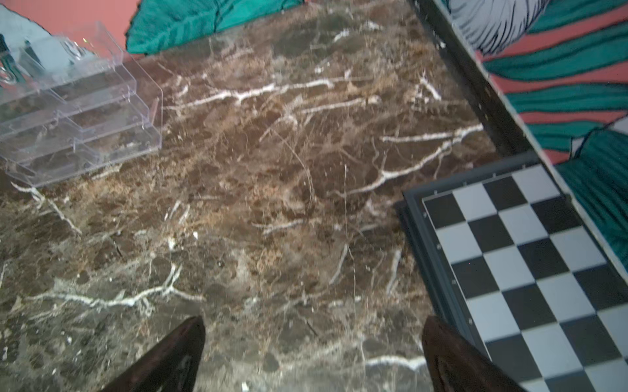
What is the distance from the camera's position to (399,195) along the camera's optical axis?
24.6 cm

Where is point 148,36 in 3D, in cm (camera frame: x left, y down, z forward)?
(28.8, -27.7, 39.0)

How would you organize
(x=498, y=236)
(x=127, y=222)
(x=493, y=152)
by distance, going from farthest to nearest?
(x=127, y=222) → (x=493, y=152) → (x=498, y=236)

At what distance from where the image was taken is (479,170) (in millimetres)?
205

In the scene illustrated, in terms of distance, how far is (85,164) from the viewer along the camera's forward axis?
317mm

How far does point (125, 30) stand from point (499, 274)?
0.61 m

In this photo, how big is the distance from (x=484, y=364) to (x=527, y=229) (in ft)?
0.58

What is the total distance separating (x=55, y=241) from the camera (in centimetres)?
28.6

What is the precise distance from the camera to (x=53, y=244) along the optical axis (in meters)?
0.28

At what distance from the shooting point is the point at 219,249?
25.4 cm

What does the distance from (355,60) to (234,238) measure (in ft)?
0.93

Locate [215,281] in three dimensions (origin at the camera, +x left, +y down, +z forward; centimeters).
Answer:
(10.6, 8.1, 24.3)

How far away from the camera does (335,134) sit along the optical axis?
0.28 meters

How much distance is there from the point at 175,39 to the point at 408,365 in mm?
572

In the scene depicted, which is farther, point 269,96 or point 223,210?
point 269,96

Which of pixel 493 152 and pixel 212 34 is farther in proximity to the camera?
pixel 212 34

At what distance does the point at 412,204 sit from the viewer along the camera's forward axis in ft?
0.67
